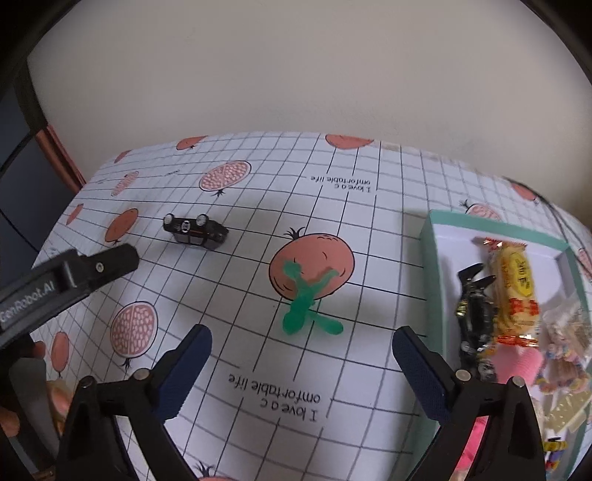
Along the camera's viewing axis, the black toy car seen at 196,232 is 18.5 centimeters out.
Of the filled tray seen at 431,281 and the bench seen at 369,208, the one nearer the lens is the filled tray.
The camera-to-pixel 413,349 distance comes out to 8.4 centimeters.
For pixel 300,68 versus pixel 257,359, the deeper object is pixel 300,68.
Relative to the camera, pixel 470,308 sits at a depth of 11.9 centimeters.
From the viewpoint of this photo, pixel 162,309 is 17.9 centimeters away.
